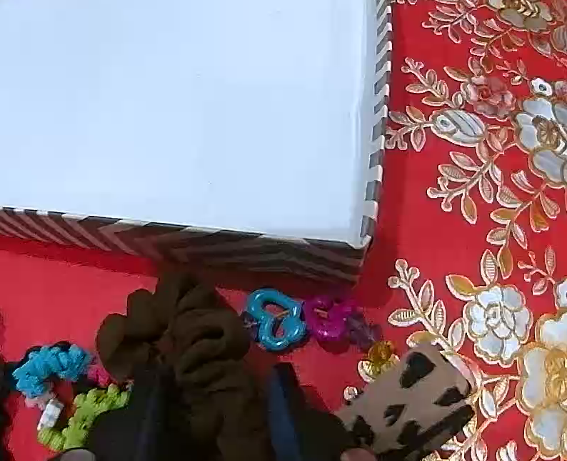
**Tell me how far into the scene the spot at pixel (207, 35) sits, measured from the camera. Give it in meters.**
Approx. 0.216 m

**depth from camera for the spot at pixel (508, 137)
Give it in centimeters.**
Approx. 17.8 cm

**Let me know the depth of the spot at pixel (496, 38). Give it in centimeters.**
Approx. 20.8 cm

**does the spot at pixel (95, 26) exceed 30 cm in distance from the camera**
No

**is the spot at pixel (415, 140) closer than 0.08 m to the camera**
No

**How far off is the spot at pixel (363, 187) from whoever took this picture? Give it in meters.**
Approx. 0.162 m

